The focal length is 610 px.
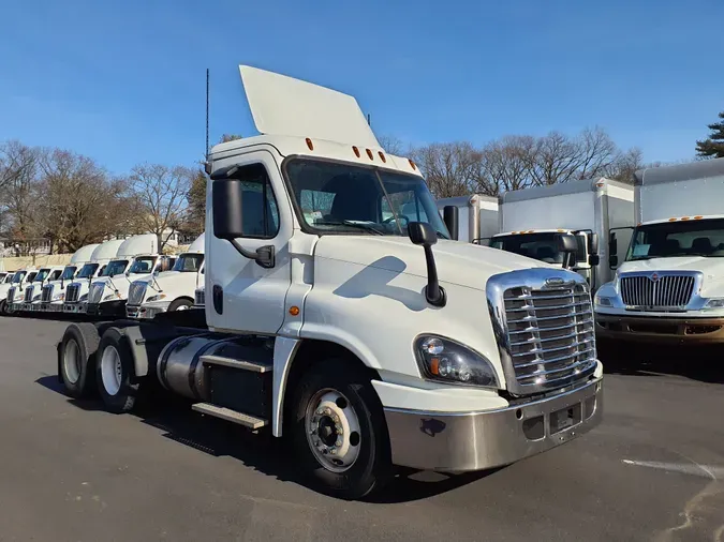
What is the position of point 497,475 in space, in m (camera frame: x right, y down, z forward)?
(1.05, 1.59, 4.71)

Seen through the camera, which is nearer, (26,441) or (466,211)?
(26,441)

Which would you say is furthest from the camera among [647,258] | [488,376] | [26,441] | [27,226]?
[27,226]

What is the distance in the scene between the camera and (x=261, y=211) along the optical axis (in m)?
4.92

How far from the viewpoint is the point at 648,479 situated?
185 inches

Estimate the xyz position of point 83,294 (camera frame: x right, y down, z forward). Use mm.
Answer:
(-9546, 789, 20797)

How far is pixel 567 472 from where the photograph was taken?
4785 mm

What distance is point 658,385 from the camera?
8281mm

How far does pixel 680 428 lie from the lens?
20.1 ft

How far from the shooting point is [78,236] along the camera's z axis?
5150cm

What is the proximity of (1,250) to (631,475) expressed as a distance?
74803mm

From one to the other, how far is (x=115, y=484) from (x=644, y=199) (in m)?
10.1

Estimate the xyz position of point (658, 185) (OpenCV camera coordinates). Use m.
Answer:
(5.38, -1.55, 11.03)

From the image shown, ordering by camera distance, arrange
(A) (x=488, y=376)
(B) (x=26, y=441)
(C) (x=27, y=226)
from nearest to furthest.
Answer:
(A) (x=488, y=376)
(B) (x=26, y=441)
(C) (x=27, y=226)

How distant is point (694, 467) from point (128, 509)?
173 inches

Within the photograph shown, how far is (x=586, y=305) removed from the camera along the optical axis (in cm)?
455

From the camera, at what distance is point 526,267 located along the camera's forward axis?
13.5 feet

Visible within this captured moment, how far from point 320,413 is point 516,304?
5.16 feet

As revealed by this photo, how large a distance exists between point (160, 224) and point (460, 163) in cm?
2823

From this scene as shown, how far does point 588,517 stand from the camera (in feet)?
13.0

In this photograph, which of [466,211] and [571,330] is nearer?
[571,330]

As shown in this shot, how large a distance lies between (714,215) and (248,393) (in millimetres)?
8773

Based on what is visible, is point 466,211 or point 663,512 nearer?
point 663,512
